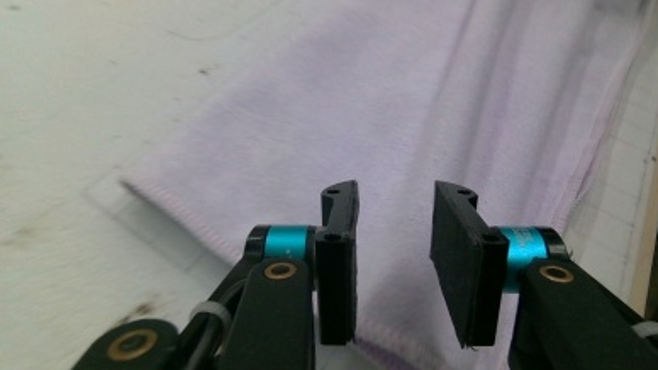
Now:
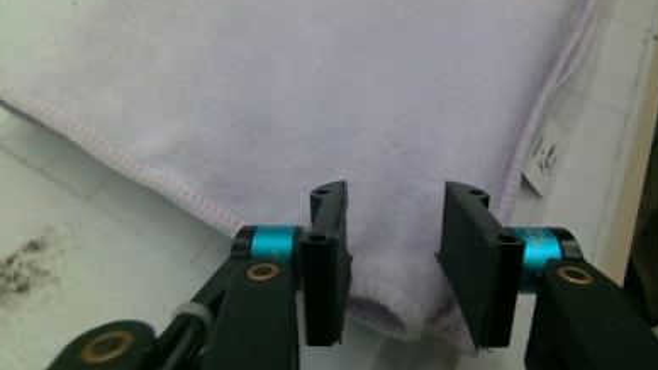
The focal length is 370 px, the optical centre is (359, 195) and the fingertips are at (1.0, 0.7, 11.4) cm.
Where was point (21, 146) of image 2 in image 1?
[133, 220]
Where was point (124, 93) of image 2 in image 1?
[224, 187]
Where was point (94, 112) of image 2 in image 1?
[202, 204]
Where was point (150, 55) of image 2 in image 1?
[244, 155]
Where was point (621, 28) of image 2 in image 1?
[625, 148]
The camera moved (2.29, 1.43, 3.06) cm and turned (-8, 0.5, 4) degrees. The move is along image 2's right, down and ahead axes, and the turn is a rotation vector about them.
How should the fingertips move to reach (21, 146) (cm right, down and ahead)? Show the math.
In image 1: (133, 220)
Lens distortion: small
With the camera's turn undone = (133, 220) rotated by (8, -0.5, -4) degrees = (130, 184)
Parallax in x = 130 − 21 = 109 px
Pixels from centre = 130 − 359 = -229 px
Depth = (focal length × move right − pixels from centre × move ahead) ÷ parallax = (370 × 2.29 − (-229) × 3.06) ÷ 109 = (847.3 − (-700.74)) ÷ 109 = 1548.04 ÷ 109 = 14.2 cm
Right of the camera ≈ -13.2 cm
Down from the camera ≈ -1.9 cm
From the fingertips = (right, down, depth) − fingertips = (-13.2, -1.9, 14.2) − (1.0, 0.7, 11.4) = (-14.2, -2.6, 2.8) cm
Between the fingers? no
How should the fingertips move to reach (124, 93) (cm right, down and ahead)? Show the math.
In image 1: (224, 187)
Lens distortion: small
With the camera's turn undone = (224, 187) rotated by (8, -0.5, -4) degrees = (217, 145)
Parallax in x = 217 − 124 = 93 px
Pixels from centre = 217 − 359 = -142 px
Depth = (focal length × move right − pixels from centre × move ahead) ÷ parallax = (370 × 2.29 − (-142) × 3.06) ÷ 93 = (847.3 − (-434.52)) ÷ 93 = 1281.82 ÷ 93 = 13.8 cm
Right of the camera = (x − centre x) × depth ÷ focal length = (124 − 359) × 13.8 ÷ 370 = -8.8 cm
Down from the camera = (y − centre y) × depth ÷ focal length = (93 − 195) × 13.8 ÷ 370 = -3.8 cm
From the fingertips = (right, down, depth) − fingertips = (-8.8, -3.8, 13.8) − (1.0, 0.7, 11.4) = (-9.8, -4.5, 2.4) cm
Between the fingers? no
